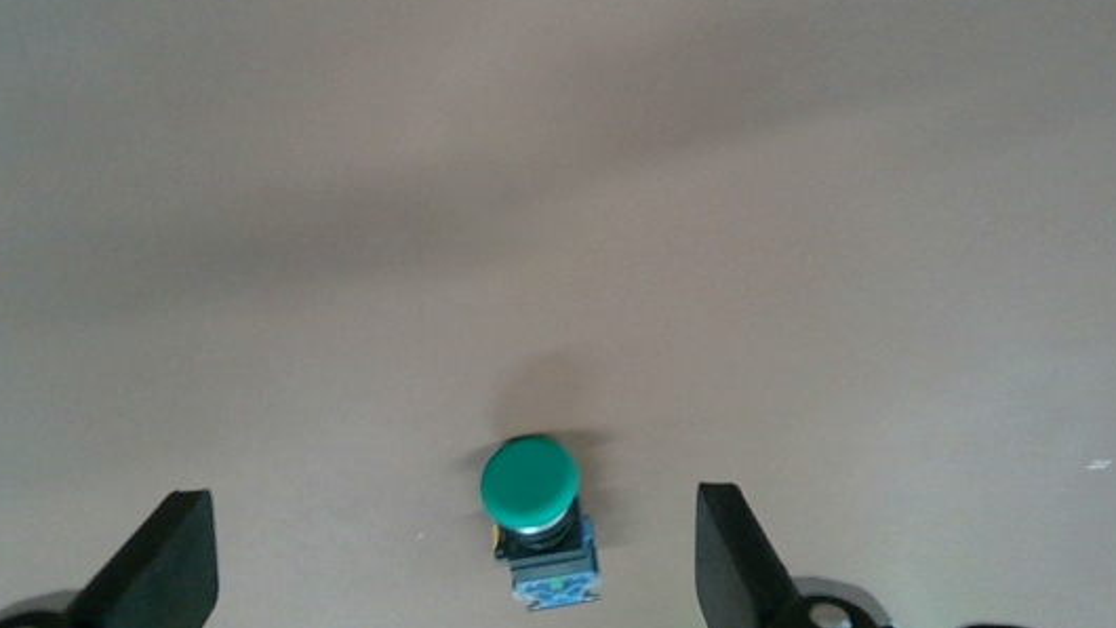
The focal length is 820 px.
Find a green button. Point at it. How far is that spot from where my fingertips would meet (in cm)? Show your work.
Where the fingertips would meet: pixel (460, 505), depth ≈ 16.4 cm
Green button: pixel (531, 477), depth ≈ 31.3 cm
Forward = object depth - fingertip depth = 31.3 - 16.4 = 14.9 cm
Right of the fingertips ≈ 1.8 cm
Down from the fingertips ≈ 4.5 cm
Total distance = √(forward² + right² + down²) = √(14.9² + 1.8² + 4.5²) = 15.7 cm
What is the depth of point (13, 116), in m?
0.24
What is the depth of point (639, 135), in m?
0.26
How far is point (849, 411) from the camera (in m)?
0.33
